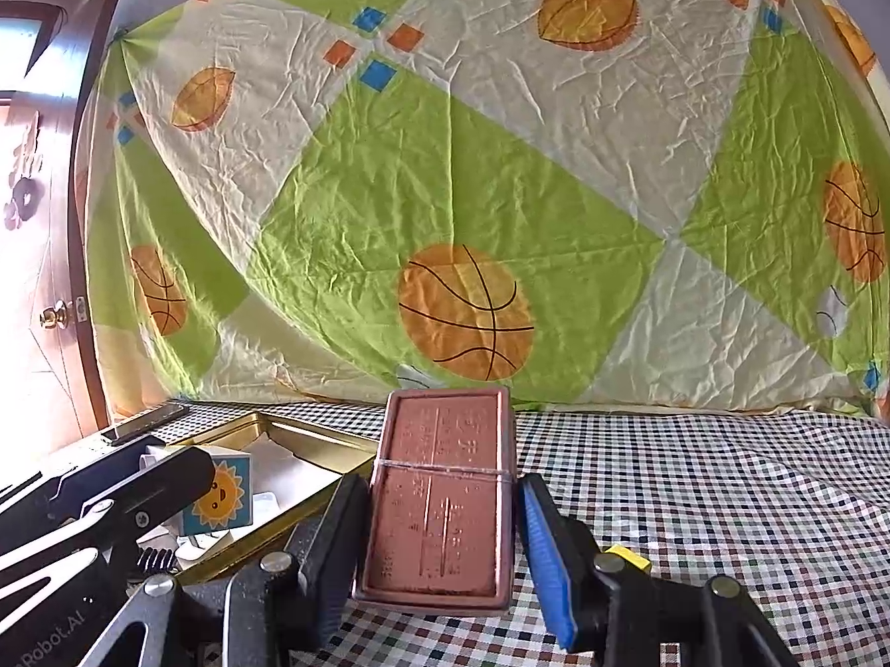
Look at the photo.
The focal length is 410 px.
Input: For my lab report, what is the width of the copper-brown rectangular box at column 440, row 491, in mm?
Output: roughly 40 millimetres
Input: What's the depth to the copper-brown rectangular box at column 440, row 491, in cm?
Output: 11.4 centimetres from the camera.
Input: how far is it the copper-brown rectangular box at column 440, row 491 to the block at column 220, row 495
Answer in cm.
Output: Best guess: 8.8 centimetres.
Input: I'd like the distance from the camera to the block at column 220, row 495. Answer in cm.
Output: Depth: 13.6 centimetres.
